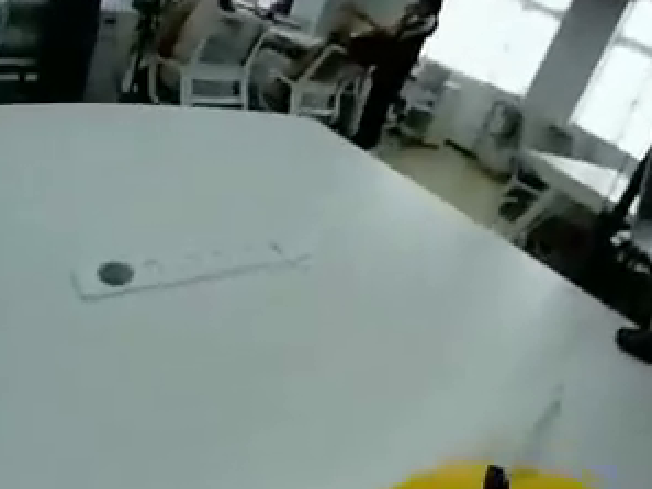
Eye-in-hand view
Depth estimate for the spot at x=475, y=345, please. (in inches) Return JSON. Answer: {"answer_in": 20.2}
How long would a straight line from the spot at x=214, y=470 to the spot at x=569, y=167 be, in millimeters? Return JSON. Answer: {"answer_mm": 2267}
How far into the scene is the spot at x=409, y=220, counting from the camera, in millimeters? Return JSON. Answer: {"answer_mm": 794}
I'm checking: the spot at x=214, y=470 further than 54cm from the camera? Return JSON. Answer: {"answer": false}
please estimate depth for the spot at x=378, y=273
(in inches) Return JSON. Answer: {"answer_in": 23.8}
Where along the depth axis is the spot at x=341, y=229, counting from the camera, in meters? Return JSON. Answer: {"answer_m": 0.687}
